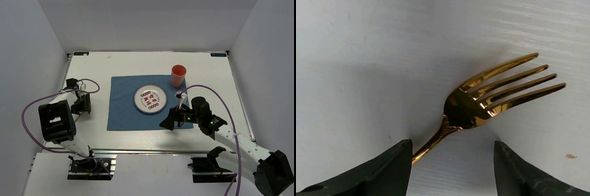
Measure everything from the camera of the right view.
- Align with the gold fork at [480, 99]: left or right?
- Right.
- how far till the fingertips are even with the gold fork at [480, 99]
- Approximately 0.8 centimetres.
